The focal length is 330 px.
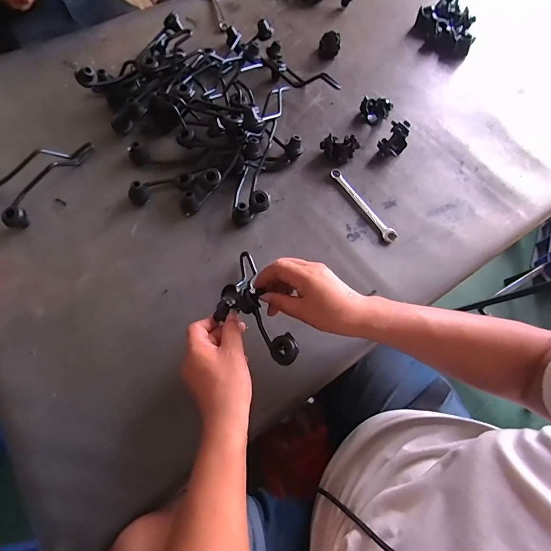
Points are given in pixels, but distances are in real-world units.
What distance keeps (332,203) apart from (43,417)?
20.55 inches

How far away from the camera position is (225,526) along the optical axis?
0.315 metres

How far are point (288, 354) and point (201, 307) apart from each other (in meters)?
0.173

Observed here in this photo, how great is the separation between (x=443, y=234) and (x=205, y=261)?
15.53 inches

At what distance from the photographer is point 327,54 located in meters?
0.717

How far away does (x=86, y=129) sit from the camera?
636 millimetres

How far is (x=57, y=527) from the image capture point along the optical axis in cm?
38.2

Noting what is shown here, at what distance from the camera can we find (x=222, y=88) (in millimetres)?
633

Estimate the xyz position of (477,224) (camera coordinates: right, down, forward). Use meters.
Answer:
(0.342, -0.087, 0.559)

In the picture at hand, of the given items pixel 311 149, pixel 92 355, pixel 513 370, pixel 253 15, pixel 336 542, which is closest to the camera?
pixel 336 542

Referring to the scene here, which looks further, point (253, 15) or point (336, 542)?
point (253, 15)

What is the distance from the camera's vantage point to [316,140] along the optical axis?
24.47 inches

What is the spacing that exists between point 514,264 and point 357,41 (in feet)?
3.806

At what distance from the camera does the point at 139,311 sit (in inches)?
19.41

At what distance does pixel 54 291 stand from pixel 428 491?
1.763 feet

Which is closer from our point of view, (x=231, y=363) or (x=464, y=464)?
(x=464, y=464)

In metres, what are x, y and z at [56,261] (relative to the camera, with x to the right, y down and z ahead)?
(-0.340, -0.022, 0.514)

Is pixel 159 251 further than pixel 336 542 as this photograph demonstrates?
Yes

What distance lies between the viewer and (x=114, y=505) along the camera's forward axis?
1.359 ft

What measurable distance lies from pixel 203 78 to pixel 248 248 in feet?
1.325

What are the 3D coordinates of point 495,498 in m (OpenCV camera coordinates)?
(0.161, 0.163, 0.242)

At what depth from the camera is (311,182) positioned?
590 millimetres

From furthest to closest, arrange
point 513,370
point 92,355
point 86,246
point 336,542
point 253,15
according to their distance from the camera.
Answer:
1. point 253,15
2. point 86,246
3. point 92,355
4. point 513,370
5. point 336,542
